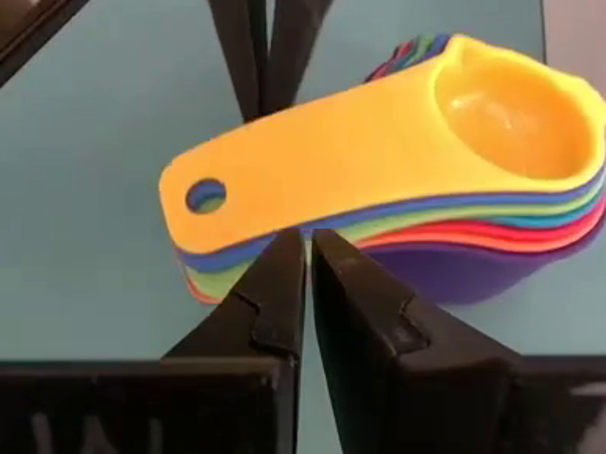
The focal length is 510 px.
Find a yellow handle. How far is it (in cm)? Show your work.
Pixel: (468, 126)
Edges: (161, 174), (581, 101)
Size in pixels = sqrt((581 - 161)**2 + (174 - 101)**2) = 426 px
Physical size ~ 12.3 cm
Depth = focal length * physical size / size in pixels = 510 * 12.3 / 426 = 14.7 cm
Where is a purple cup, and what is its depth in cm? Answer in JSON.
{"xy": [458, 274], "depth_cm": 16.0}
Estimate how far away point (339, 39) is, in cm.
27.2
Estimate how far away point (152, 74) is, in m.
0.235
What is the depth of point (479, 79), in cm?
15.8
